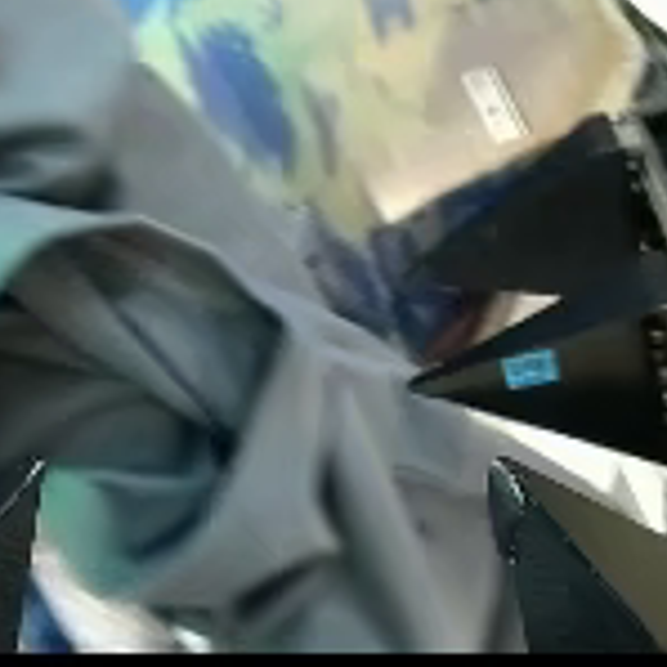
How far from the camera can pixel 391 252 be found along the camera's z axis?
55.5 cm

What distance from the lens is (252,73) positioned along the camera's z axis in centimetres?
49.9

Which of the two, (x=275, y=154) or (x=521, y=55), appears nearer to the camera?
(x=275, y=154)

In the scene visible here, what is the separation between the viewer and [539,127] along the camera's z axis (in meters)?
0.687

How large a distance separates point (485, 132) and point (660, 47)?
0.293m

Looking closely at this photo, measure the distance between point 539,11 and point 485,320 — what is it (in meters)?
0.241

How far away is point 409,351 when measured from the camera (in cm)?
55.9

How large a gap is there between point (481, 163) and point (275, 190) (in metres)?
0.175

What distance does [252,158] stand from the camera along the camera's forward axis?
0.491 metres

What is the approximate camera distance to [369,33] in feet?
1.876

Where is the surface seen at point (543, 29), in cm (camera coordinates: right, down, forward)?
(14.2, -20.5, 71.9)

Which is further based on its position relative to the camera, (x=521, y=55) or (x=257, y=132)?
(x=521, y=55)

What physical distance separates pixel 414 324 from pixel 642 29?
0.413 meters

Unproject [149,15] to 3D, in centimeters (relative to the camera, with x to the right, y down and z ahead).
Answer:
(-7.9, -13.7, 45.6)

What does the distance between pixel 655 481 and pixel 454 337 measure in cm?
22.0

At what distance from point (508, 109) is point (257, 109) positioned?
0.221 metres

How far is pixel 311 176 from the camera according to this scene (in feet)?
1.701

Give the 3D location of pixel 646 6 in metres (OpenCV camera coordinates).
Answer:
(0.246, -0.257, 0.840)

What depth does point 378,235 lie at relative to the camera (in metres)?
0.549

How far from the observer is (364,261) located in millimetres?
539
